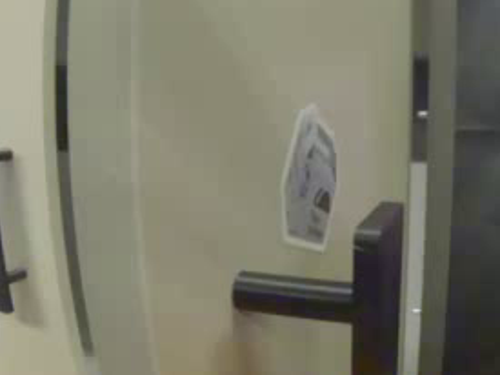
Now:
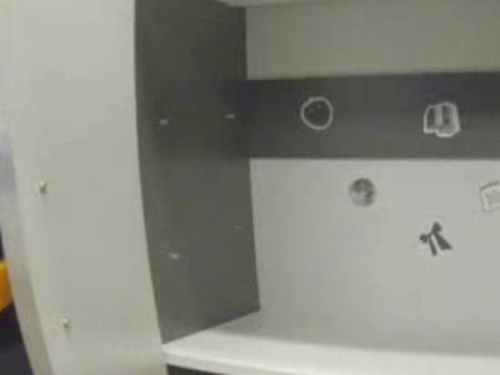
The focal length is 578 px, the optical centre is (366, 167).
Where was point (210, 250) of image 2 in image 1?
out of view
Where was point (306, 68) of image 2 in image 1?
hidden
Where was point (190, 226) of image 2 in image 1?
out of view
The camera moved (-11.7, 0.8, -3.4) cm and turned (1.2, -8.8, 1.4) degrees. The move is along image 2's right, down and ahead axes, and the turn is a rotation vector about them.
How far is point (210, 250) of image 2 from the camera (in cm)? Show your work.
Same point in image 1: out of view, so can't triangulate
Estimated depth ≈ 52.6 cm
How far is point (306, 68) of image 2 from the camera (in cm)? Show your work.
Same point in image 1: hidden, so can't triangulate
Estimated depth ≈ 58.0 cm
